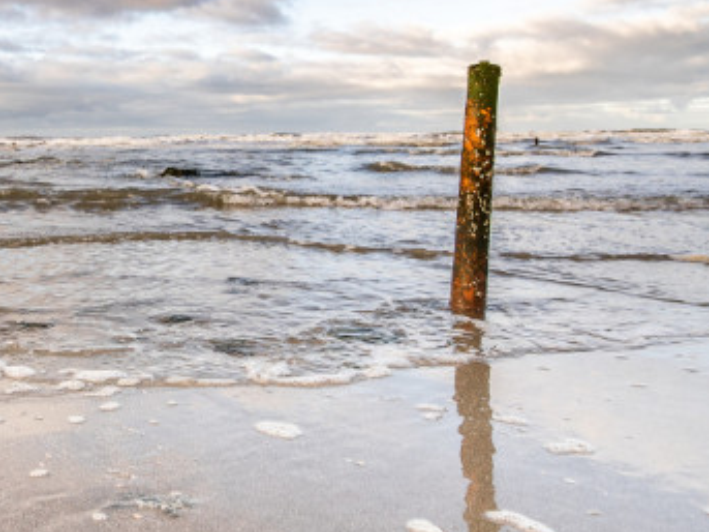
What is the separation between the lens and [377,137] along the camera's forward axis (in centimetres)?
7452

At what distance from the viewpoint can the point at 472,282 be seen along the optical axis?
684 centimetres

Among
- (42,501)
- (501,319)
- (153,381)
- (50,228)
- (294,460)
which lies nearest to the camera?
(42,501)

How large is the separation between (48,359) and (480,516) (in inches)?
116

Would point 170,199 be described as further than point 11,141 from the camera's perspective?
No

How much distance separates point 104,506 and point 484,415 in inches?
93.4

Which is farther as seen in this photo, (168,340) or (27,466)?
(168,340)

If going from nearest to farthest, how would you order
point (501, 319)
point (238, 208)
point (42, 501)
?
point (42, 501) < point (501, 319) < point (238, 208)

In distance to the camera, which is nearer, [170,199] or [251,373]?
[251,373]

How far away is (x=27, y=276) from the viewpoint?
7.63 metres

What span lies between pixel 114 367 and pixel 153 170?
22870mm

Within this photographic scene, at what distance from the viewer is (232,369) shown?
511cm

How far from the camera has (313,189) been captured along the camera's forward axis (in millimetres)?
20982

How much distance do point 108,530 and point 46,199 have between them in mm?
14154

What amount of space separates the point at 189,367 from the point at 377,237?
7.76 meters

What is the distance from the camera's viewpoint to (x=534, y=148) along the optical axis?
50.5 meters

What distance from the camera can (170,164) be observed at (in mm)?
30150

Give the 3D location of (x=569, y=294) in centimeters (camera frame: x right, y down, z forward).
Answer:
(188, 23, 857)

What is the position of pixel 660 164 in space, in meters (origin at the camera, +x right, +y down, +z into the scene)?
(10.71, -4.12, 34.08)

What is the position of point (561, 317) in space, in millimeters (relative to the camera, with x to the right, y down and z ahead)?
(1575, 397, 7482)

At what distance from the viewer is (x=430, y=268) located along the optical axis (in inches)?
392

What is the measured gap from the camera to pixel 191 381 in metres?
4.76

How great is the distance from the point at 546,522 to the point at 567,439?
1041mm
